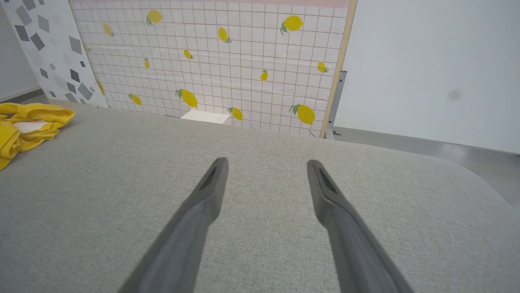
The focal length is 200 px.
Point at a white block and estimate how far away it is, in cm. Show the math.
Pixel: (193, 113)
Endpoints: (185, 114), (230, 119)
Span in the image = sqrt((230 - 185)^2 + (119 - 114)^2) = 45 px
Actual span: about 22.7 cm
Depth = focal length * actual span / span in the image = 200 * 22.7 / 45 = 100.9 cm
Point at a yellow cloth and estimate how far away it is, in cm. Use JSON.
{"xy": [55, 116], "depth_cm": 40.5}
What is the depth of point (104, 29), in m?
0.912
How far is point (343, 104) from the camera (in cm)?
102.1
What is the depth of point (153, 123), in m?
0.455
